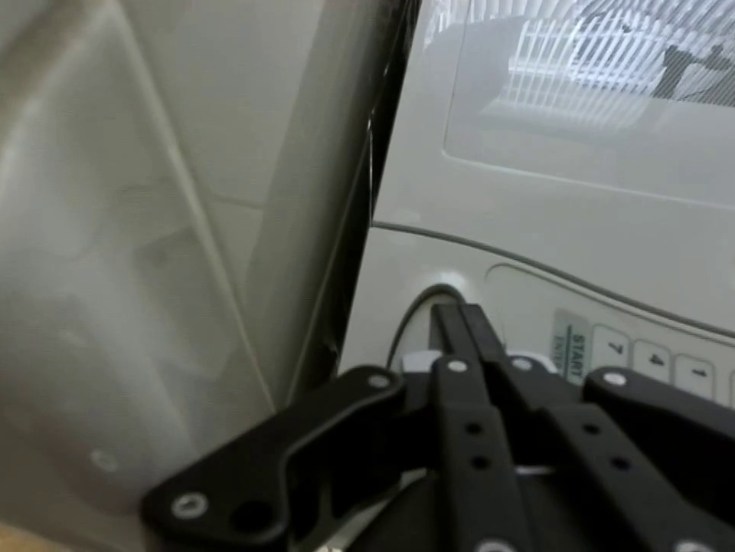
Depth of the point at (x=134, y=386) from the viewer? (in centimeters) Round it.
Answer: Around 8 cm.
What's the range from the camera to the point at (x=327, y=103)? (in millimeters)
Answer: Around 180 mm.
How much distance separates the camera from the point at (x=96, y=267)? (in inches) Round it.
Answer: Around 3 in.
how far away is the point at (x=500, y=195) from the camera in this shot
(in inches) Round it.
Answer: Around 8 in.
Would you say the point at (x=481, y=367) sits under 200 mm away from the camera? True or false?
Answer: True.
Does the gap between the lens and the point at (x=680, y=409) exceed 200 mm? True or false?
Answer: False.
